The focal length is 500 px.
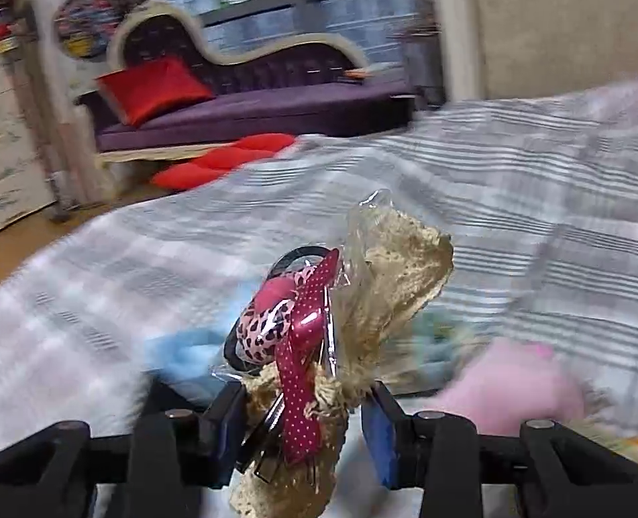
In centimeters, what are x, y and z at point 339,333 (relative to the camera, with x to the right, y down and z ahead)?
(0.5, 1.9, 12.5)

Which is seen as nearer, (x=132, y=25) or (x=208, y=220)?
(x=208, y=220)

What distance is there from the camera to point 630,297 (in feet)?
1.177

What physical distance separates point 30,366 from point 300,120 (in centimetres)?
117.4

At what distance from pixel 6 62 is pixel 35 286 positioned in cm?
220.9

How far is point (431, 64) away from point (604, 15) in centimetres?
61.2

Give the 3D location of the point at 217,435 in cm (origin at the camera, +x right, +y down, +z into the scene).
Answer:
(-2.0, 3.5, 9.5)

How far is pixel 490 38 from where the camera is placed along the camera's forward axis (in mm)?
809

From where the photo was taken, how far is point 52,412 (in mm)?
382

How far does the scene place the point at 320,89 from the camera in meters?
1.697

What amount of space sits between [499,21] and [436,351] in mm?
714

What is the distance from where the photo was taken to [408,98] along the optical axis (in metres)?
1.335

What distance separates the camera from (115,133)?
6.478 ft

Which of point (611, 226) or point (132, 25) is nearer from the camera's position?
point (611, 226)

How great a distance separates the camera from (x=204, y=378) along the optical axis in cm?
32.1

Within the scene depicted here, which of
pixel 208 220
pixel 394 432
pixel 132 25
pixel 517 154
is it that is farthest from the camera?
pixel 132 25

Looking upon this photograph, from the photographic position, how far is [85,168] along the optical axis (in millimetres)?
2257

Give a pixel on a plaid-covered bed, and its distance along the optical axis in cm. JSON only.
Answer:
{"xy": [596, 203], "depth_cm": 49.0}
